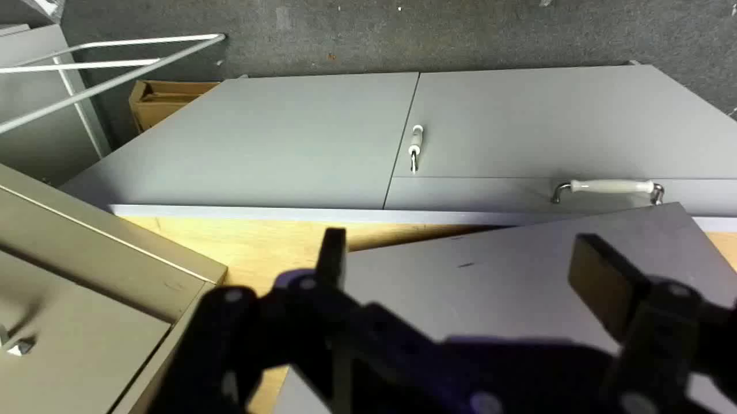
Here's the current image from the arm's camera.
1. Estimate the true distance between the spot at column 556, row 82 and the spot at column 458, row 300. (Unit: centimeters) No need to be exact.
85
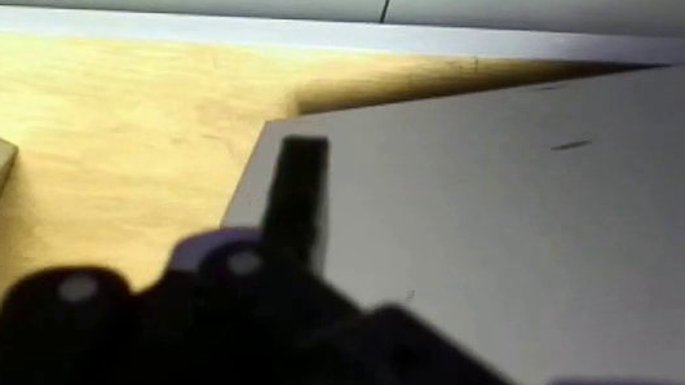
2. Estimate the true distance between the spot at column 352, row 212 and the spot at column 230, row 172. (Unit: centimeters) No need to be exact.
20
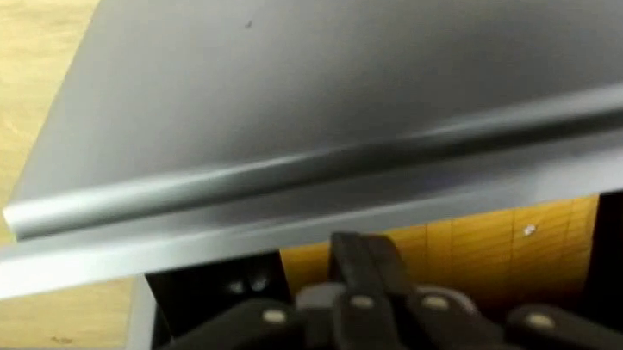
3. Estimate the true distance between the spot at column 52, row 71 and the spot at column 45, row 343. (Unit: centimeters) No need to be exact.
37
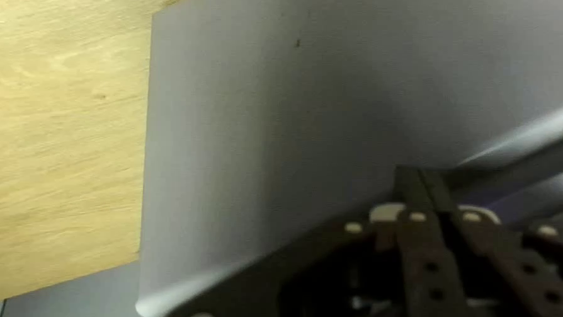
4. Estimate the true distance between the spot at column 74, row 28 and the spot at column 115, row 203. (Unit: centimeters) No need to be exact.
23
